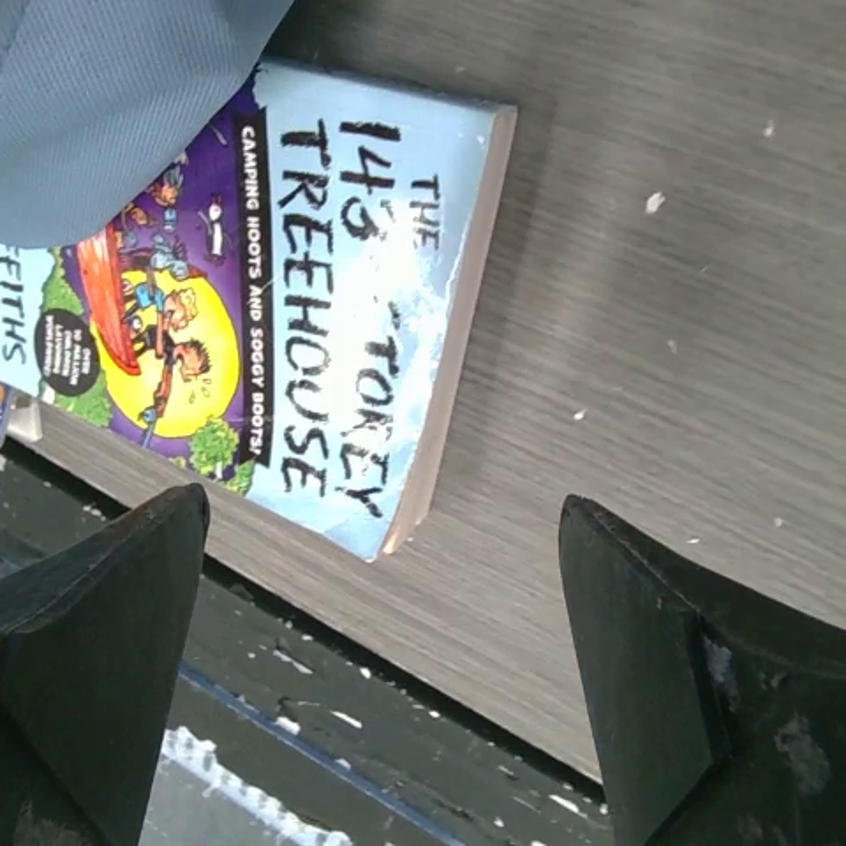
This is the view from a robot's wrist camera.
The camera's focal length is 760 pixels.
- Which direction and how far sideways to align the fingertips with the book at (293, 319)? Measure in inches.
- With respect to the gripper tips, the lateral displacement of the book at (293, 319) is 1.0 in left.
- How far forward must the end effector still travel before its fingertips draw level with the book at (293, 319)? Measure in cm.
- Counting only the direction the gripper points, the book at (293, 319) is ahead of the jaw tips by 8.6 cm.
